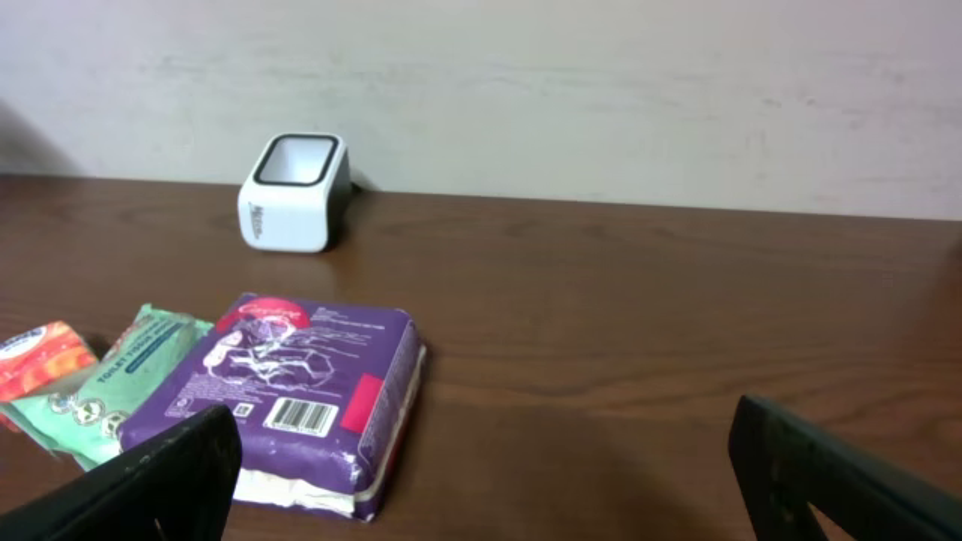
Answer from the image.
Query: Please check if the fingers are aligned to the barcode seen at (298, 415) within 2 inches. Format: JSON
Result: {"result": false}
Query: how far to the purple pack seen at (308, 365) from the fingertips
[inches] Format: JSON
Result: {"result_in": 7.5}
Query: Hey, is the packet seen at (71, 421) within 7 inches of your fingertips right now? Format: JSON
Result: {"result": false}
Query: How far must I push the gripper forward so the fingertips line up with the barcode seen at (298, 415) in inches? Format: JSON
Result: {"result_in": 4.4}
